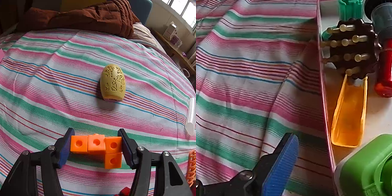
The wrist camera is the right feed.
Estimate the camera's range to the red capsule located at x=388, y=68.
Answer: 0.178m
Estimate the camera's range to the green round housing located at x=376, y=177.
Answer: 0.099m
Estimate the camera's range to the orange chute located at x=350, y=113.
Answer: 0.167m
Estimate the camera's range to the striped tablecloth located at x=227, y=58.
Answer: 0.288m
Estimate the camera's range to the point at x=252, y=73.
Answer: 0.253m
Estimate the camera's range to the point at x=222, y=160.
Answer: 0.190m
